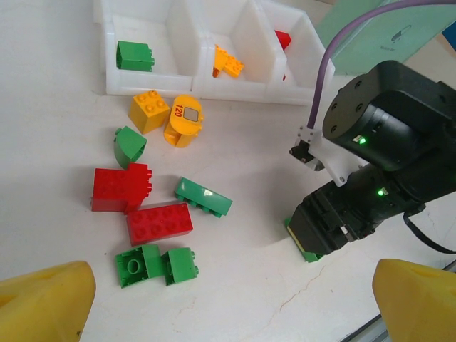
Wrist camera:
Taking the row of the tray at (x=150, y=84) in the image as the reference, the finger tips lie below it.
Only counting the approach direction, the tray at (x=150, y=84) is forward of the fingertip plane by 11.1 inches.
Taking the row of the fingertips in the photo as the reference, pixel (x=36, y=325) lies below it.
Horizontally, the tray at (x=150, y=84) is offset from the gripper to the left.
